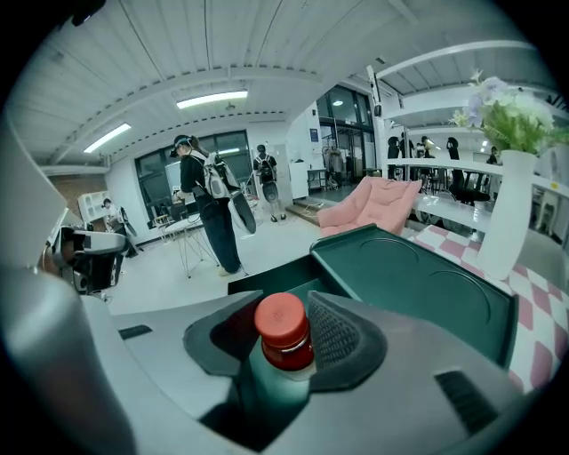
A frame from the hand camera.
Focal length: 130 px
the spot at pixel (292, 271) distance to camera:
20 cm
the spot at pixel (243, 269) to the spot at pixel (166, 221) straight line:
296 cm
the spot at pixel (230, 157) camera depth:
354 cm
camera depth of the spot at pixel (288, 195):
380 cm
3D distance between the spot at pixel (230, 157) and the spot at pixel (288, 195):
207 cm
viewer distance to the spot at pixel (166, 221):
284 cm
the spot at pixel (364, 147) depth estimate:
490 cm
